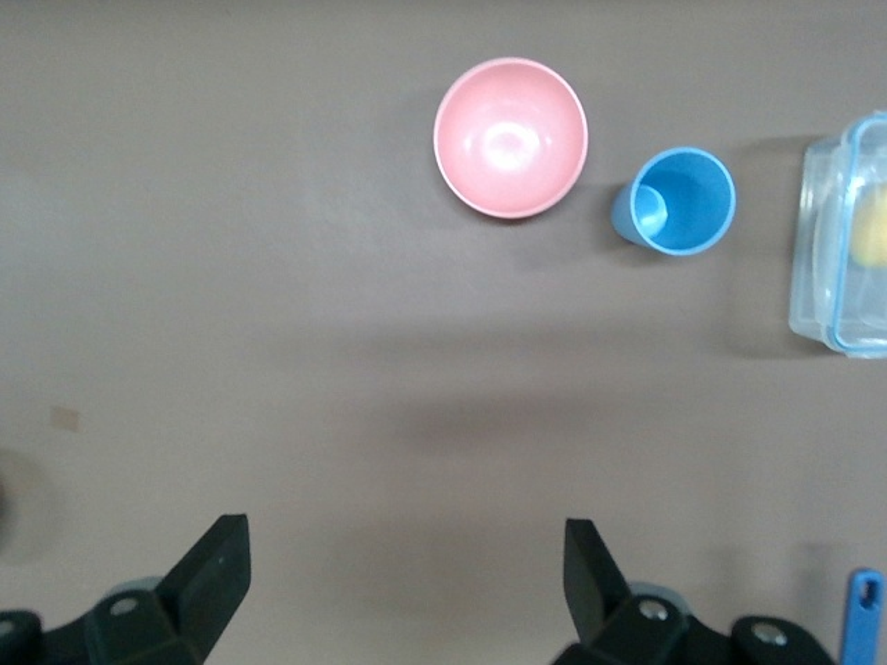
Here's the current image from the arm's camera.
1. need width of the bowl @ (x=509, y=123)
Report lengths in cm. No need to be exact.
13
